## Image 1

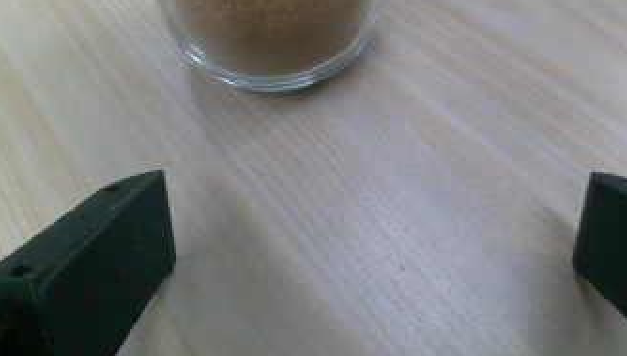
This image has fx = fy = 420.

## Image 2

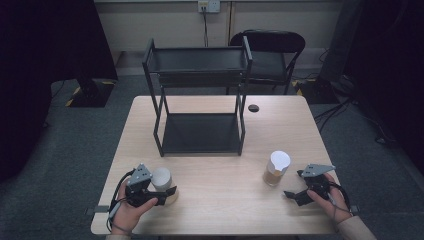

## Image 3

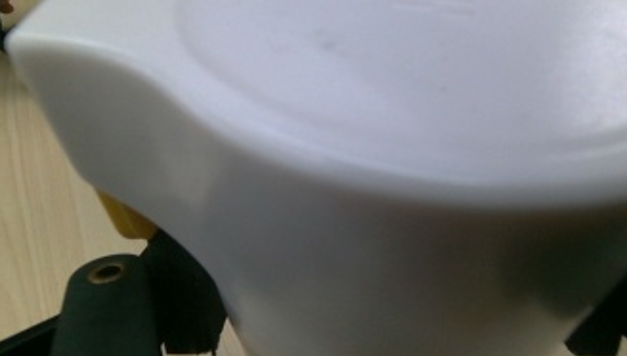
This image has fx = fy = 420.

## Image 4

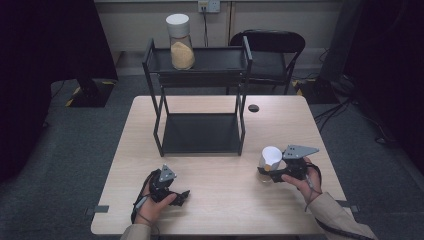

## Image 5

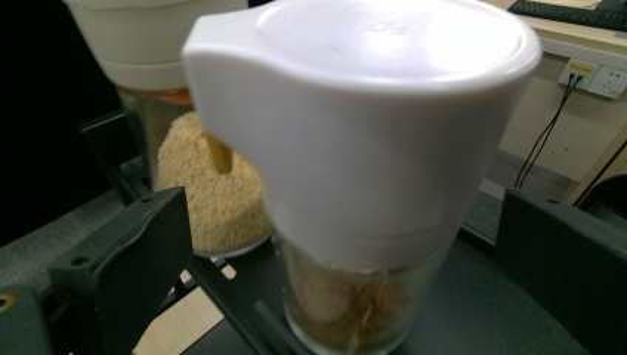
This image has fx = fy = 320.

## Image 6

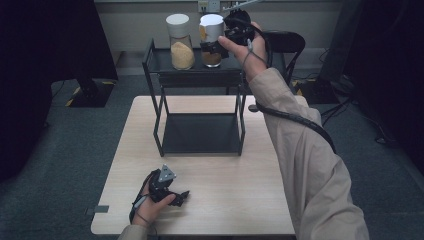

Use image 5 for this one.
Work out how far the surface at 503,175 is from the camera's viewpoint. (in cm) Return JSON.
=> {"result_cm": 151.4}
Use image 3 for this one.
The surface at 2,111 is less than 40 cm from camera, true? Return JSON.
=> {"result": true}
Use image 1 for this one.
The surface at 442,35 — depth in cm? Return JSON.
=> {"result_cm": 8.8}
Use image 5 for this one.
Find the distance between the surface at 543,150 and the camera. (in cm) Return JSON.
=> {"result_cm": 131.7}
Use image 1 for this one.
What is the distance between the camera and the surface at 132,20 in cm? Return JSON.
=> {"result_cm": 9.3}
